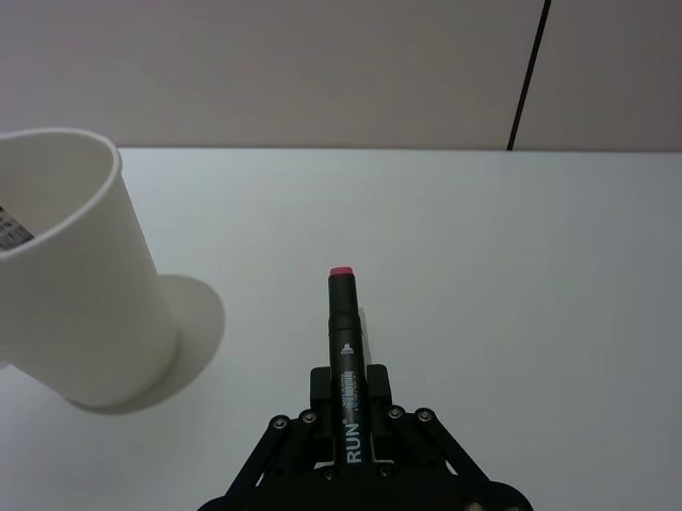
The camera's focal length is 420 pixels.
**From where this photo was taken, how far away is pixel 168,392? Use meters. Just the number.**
0.221

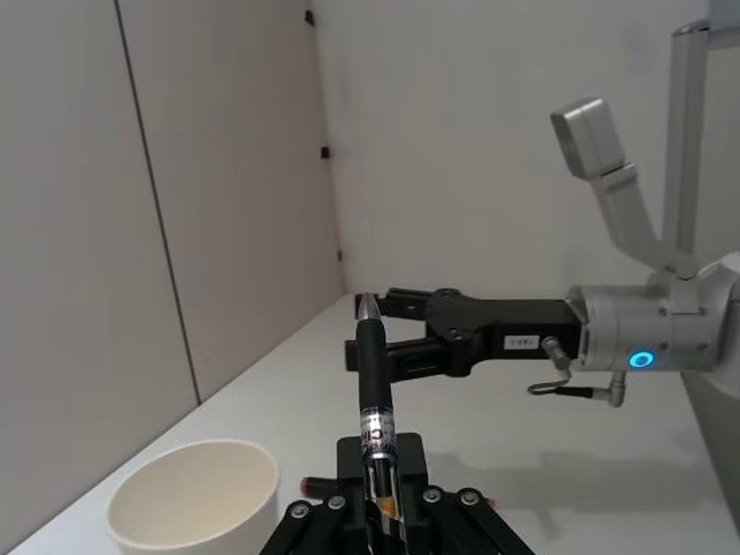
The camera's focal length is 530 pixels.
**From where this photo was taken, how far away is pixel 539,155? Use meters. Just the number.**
0.773

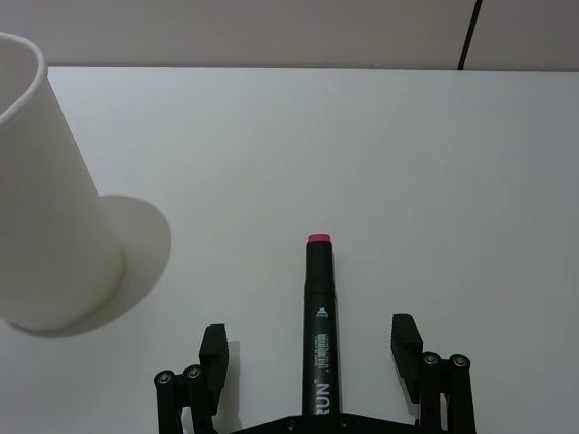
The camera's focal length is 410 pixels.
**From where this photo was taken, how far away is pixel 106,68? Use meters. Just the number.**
0.364

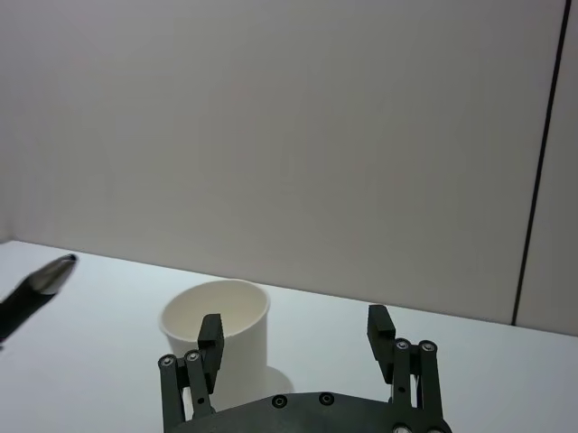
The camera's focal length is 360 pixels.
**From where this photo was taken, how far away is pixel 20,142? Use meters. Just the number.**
0.643

